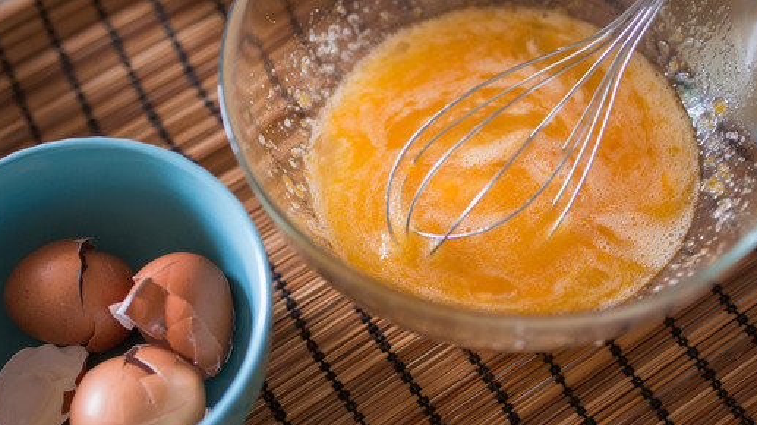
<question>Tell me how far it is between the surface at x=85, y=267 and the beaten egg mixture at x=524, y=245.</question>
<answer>15.0 cm.</answer>
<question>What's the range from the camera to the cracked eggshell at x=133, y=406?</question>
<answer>37.8 cm.</answer>
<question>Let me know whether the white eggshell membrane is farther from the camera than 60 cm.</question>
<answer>No.</answer>
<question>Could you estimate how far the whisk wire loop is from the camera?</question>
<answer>47.2 cm.</answer>
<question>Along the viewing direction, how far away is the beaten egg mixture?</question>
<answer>43.5 cm.</answer>
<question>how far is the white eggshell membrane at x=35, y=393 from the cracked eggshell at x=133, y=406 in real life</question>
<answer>4.3 cm.</answer>
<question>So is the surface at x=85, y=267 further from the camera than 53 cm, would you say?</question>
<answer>No.</answer>
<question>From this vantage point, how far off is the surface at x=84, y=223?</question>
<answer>43.5 cm.</answer>
